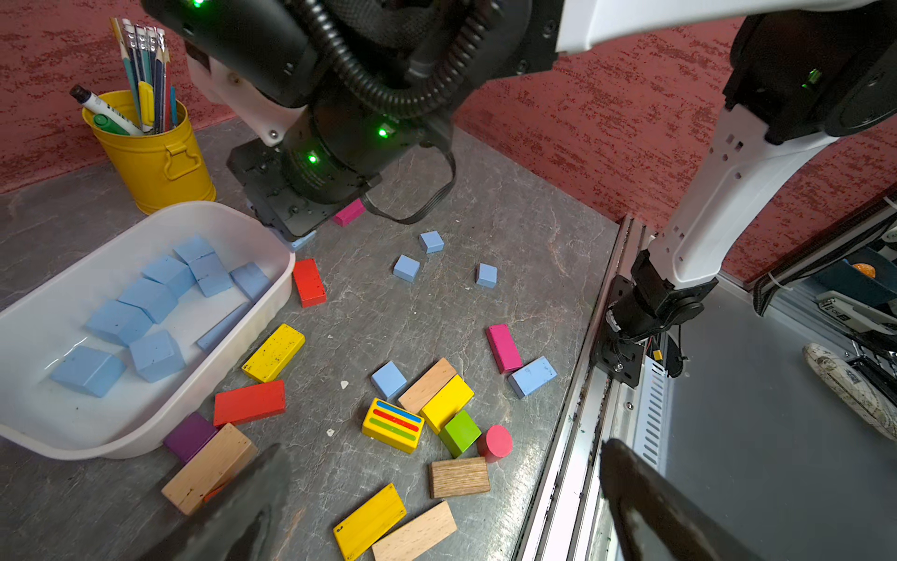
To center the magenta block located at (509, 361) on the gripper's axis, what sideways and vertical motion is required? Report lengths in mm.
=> 84mm to the right / 188mm down
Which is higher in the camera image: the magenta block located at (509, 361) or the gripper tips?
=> the magenta block located at (509, 361)
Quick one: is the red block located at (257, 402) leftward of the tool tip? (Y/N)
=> Y
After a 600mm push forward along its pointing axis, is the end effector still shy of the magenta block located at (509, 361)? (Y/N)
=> N
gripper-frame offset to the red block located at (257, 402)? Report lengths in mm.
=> 187mm to the left / 157mm down / 165mm forward
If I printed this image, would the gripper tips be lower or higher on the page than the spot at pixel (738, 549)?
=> higher
